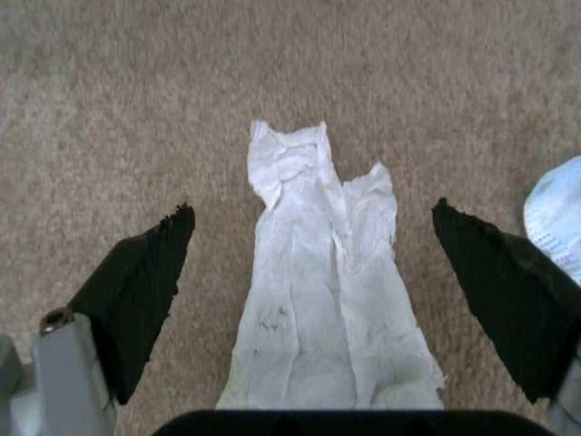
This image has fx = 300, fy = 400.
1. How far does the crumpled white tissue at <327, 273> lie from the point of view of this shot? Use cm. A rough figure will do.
14
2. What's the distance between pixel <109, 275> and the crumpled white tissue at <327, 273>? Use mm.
89
